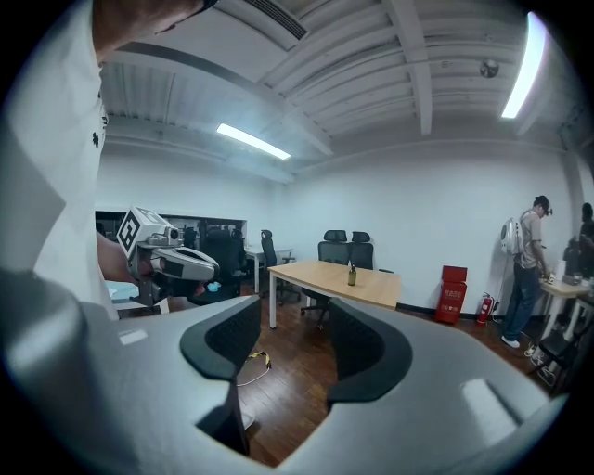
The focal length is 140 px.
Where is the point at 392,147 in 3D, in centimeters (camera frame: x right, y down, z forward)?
(119.3, -111.4, 140.6)

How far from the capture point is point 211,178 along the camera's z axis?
83.69 inches

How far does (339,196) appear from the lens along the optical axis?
200.3 cm

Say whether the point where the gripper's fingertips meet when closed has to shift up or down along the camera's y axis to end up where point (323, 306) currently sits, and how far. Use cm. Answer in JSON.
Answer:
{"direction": "down", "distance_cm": 68.4}

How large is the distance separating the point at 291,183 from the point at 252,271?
1.80 m

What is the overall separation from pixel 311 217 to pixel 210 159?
1828mm

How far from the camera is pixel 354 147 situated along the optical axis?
171.6 centimetres

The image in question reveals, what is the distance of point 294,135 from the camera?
1.81m

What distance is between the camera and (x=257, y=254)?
1.96m

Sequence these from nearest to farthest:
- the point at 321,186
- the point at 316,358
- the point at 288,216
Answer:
the point at 316,358 < the point at 321,186 < the point at 288,216

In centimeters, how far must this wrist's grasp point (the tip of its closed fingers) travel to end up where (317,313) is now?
163.6

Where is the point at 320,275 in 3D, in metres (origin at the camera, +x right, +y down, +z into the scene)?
(0.178, 0.307, 1.065)

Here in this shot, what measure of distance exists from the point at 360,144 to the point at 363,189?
657mm

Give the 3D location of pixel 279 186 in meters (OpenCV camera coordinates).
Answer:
(-0.382, -1.060, 2.865)

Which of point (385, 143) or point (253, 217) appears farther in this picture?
point (253, 217)

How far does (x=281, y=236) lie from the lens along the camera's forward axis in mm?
2829

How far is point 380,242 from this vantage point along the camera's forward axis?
1638 mm

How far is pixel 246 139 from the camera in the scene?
4.146ft

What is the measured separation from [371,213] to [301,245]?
130.3 cm

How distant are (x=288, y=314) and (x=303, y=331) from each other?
32.7 centimetres

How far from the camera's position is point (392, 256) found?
153.3 cm

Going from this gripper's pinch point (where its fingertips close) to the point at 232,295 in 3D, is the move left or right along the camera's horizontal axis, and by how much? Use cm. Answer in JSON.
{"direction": "left", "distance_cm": 55.4}

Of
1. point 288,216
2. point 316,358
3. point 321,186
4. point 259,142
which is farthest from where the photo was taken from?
point 288,216

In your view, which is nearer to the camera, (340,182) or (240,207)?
(340,182)

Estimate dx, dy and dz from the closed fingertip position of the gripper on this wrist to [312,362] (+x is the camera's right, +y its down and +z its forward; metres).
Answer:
(0.111, 0.861, 0.701)

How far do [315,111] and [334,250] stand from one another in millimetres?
1712

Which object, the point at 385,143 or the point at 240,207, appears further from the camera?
the point at 240,207
